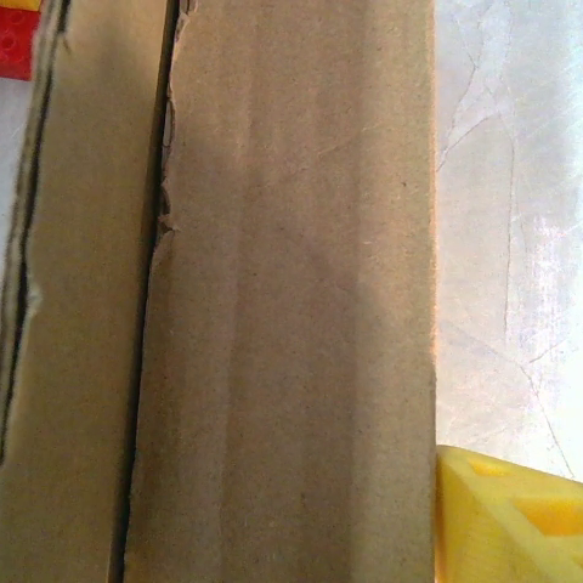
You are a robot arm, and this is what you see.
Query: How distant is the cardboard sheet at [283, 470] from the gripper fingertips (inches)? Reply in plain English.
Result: The cardboard sheet at [283, 470] lies roughly 0.7 inches from the fingertips.
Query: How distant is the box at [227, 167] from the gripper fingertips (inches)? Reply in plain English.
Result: The box at [227, 167] lies roughly 2.3 inches from the fingertips.
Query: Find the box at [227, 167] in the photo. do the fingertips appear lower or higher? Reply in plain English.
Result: In the photo, the fingertips appear lower than the box at [227, 167].
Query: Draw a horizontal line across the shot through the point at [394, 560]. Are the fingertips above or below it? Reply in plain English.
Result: The fingertips appear above the point at [394, 560] in the shot.
